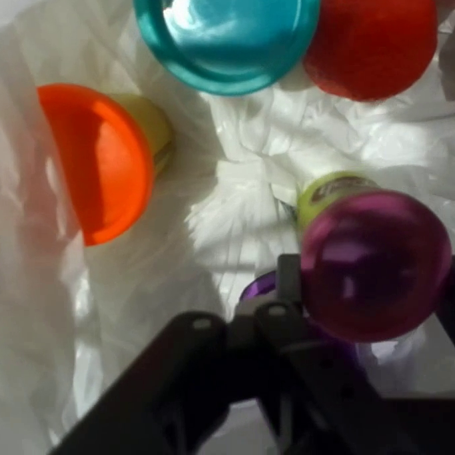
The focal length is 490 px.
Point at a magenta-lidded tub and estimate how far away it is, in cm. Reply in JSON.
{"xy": [376, 269], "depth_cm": 14.7}
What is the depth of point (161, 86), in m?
0.190
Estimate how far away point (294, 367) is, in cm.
9.5
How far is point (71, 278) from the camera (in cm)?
14.6
